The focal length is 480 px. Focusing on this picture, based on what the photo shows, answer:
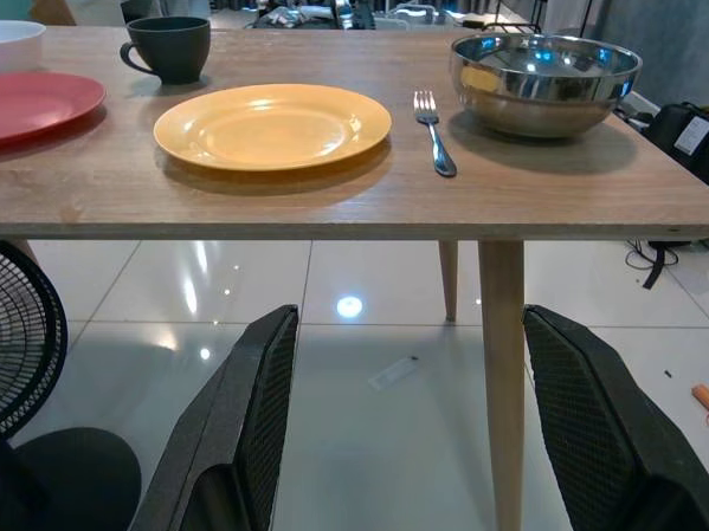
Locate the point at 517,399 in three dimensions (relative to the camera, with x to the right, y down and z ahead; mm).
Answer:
(192, 157, 563)

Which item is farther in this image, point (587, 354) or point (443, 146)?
point (443, 146)

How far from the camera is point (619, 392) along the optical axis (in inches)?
2.88

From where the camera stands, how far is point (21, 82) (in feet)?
1.72

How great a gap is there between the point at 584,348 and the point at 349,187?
0.950 feet

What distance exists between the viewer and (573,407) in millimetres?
79

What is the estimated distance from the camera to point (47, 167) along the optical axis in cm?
38.8

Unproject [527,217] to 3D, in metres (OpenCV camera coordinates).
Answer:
(0.118, -0.033, 0.324)

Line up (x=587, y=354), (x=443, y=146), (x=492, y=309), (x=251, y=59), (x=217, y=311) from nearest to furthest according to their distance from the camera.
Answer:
(x=587, y=354)
(x=443, y=146)
(x=492, y=309)
(x=251, y=59)
(x=217, y=311)

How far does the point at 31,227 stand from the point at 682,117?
1633 mm

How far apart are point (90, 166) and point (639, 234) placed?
0.42 meters

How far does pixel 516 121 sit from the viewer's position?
404 millimetres

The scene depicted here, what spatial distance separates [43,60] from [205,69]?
0.22 metres

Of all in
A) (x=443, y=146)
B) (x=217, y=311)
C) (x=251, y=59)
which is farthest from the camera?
(x=217, y=311)

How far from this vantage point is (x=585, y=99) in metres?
0.38

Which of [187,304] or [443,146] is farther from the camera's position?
[187,304]

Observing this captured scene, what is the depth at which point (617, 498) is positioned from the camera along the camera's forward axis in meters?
0.07

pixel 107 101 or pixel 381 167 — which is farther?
pixel 107 101

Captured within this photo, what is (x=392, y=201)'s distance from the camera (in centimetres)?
34.2

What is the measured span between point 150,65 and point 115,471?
0.72 metres

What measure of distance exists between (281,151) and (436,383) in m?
0.81

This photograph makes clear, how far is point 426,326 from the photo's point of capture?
3.992 ft

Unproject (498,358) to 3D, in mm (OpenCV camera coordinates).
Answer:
(163, 105, 539)
